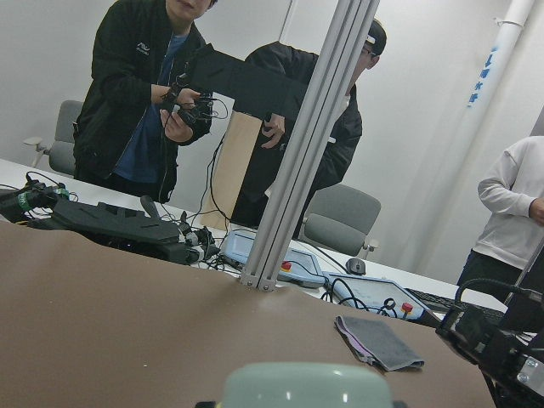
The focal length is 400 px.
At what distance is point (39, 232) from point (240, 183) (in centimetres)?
71.0

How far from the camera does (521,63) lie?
7.426ft

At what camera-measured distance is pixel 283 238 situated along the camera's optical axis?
741 millimetres

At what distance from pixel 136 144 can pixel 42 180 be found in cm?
42.8

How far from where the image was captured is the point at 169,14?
1.41 meters

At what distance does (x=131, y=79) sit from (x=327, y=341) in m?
1.18

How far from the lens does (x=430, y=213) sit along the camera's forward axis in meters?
2.55

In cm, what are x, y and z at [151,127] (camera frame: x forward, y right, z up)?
(158.5, -48.3, 31.4)

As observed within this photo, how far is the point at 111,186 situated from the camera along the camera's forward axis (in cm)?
162.7

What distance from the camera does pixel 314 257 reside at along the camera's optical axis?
1284 mm

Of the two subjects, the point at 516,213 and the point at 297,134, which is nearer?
the point at 297,134

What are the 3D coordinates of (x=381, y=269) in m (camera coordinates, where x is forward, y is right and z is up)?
(1.519, 0.418, -0.244)

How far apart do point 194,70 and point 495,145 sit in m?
1.92

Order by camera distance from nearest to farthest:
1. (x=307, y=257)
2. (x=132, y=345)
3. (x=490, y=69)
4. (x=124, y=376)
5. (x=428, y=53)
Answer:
(x=124, y=376), (x=132, y=345), (x=307, y=257), (x=490, y=69), (x=428, y=53)

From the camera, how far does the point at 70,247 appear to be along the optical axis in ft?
2.18

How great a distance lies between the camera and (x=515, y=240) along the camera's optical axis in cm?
181.0

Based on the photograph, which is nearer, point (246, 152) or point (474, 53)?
point (246, 152)

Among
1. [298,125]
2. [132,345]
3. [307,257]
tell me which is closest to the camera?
[132,345]

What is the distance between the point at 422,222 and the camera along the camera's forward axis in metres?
2.57

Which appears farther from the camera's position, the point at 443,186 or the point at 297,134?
the point at 443,186

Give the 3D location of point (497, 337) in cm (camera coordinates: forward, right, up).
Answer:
(45.9, 26.3, -15.2)

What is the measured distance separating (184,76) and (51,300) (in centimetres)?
90.9

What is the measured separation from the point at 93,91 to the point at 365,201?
172.2 centimetres
